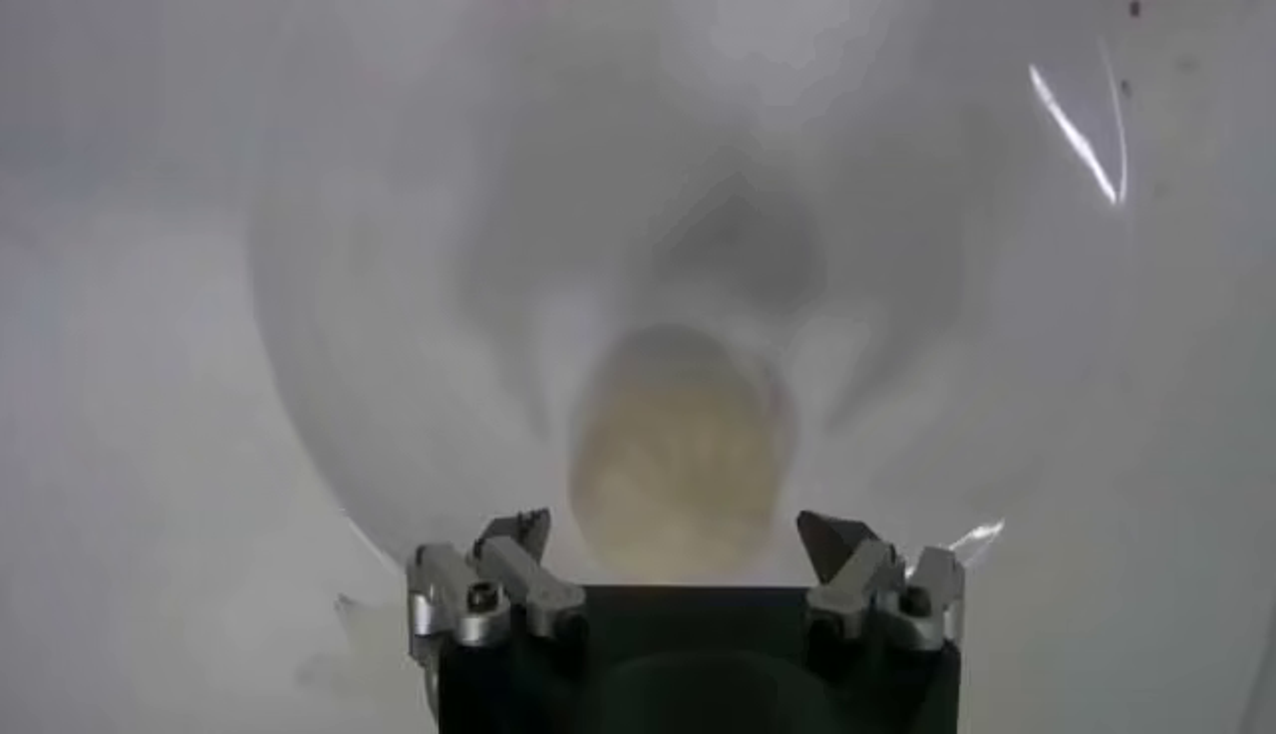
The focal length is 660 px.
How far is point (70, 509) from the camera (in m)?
0.25
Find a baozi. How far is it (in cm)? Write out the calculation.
Location: (676, 477)
Endpoints: (574, 482), (779, 471)
Span in the image = √((779 - 574)² + (482 - 471)²) = 205 px
Real span ≈ 8.2 cm
Depth = focal length · real span / span in the image = 660 · 8.2 / 205 = 26.4 cm
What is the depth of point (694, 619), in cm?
15.5
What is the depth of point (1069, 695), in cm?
29.5
